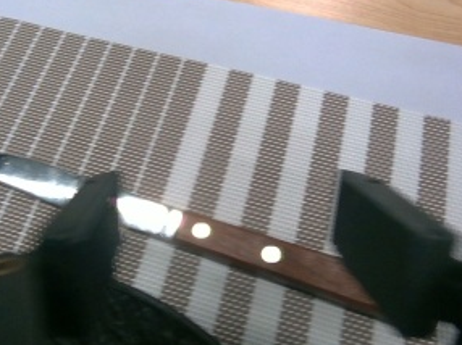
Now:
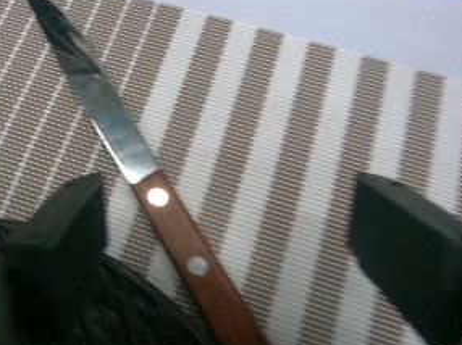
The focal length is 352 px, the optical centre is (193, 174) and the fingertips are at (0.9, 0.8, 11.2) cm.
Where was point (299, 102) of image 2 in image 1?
[319, 147]
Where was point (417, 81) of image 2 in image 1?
[426, 125]
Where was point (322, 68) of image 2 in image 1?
[338, 115]
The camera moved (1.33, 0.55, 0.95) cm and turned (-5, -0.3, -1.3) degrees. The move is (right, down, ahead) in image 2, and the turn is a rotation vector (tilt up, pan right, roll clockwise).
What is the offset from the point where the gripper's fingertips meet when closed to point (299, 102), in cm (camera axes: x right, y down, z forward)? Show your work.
Same point in image 1: (319, 147)
Lens distortion: small
Without the rotation = (319, 147) rotated by (5, 0.3, 1.3) degrees = (323, 119)
Disparity in x = 323 - 299 = 24 px
Pixels from centre = 323 - 193 = 130 px
Depth = (focal length × move right - pixels from centre × move ahead) / disparity = (352 × 1.33 - 130 × 0.95) / 24 = (468.16 - 123.5) / 24 = 344.66 / 24 = 14.4 cm
Right of the camera = (x - centre x) × depth / focal length = (299 - 193) × 14.4 / 352 = 4.3 cm
Down from the camera = (y - centre y) × depth / focal length = (102 - 174) × 14.4 / 352 = -2.9 cm
Offset = (right, down, depth) - fingertips = (4.3, -2.9, 14.4) - (0.9, 0.8, 11.2) = (3.4, -3.7, 3.2) cm
If I closed now, would that point be between the fingertips? no
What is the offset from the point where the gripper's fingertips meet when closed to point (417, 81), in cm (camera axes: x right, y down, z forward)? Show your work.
Same point in image 1: (426, 125)
Lens distortion: small
Without the rotation = (426, 125) rotated by (5, 0.3, 1.3) degrees = (434, 98)
Disparity in x = 434 - 417 = 17 px
Pixels from centre = 434 - 193 = 241 px
Depth = (focal length × move right - pixels from centre × move ahead) / disparity = (352 × 1.33 - 241 × 0.95) / 17 = (468.16 - 228.95) / 17 = 239.21 / 17 = 14.1 cm
Right of the camera = (x - centre x) × depth / focal length = (417 - 193) × 14.1 / 352 = 9.0 cm
Down from the camera = (y - centre y) × depth / focal length = (81 - 174) × 14.1 / 352 = -3.7 cm
Offset = (right, down, depth) - fingertips = (9.0, -3.7, 14.1) - (0.9, 0.8, 11.2) = (8.1, -4.5, 2.9) cm
If I closed now, would that point be between the fingertips? no
